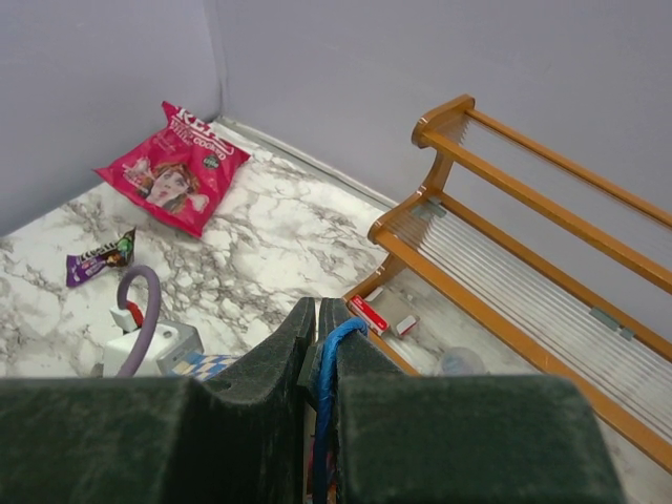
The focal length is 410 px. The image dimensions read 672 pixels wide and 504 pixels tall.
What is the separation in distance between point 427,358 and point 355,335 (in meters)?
0.526

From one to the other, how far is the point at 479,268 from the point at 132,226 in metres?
0.567

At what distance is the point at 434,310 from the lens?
0.652 m

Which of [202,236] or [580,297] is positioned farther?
[202,236]

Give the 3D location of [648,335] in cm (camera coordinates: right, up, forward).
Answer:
(35.2, -9.3, 46.3)

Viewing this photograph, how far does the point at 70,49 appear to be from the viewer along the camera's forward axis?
64.3cm

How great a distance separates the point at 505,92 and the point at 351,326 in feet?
1.881

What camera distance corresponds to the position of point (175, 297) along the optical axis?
62.5 cm

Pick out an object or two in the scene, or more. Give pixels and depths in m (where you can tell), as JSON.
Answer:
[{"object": "blue cord handle", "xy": [330, 361]}, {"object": "wooden rack", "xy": [517, 248], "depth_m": 0.537}, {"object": "purple packet", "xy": [99, 257], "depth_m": 0.625}, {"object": "small red box", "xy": [368, 313]}]

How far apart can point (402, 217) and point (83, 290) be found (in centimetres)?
48.5

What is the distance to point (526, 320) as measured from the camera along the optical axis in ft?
1.571

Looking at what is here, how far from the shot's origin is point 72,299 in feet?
1.988

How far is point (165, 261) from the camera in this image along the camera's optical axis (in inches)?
26.22

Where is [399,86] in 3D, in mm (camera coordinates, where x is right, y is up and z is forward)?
(99, 270, 665)

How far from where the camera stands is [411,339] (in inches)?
24.17

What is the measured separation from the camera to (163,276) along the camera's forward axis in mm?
647

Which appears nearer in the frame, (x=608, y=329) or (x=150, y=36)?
(x=608, y=329)

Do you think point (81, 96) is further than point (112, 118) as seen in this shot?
No
